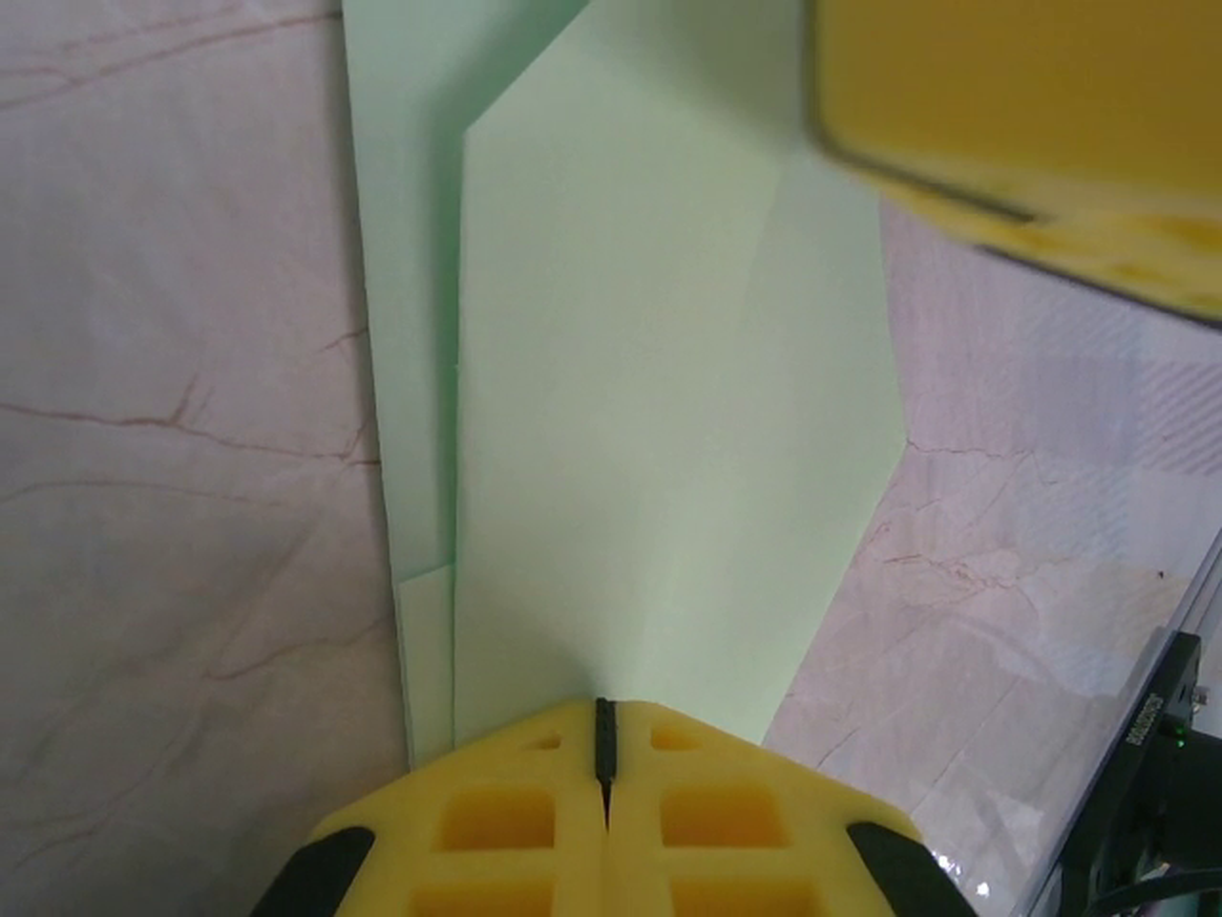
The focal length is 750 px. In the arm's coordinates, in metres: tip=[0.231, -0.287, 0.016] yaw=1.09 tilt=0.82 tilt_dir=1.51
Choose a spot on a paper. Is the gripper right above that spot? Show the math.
Paper: pixel (650, 383)
Spot straight below the gripper: (585, 734)
Error right in the picture ≈ 0.010 m
Error up in the picture ≈ 0.044 m
Picture right, in the arm's axes = (cos(yaw), sin(yaw)) = (cos(1.09), sin(1.09)) = (0.462, 0.887)
Picture up, in the arm's axes = (-sin(yaw), cos(yaw)) = (-0.887, 0.462)
Move = error right × picture right + error up × picture up = 0.010 × (0.462, 0.887) + 0.044 × (-0.887, 0.462) = (-0.034, 0.029) m
Goal = tip + move = (0.231, -0.287) + (-0.034, 0.029) = (0.197, -0.258) m
Distance to move = √((-0.034)² + 0.029²) = 0.045 m
Lined up (within 0.02 m)? 0.045 ≥ 0.02, so no
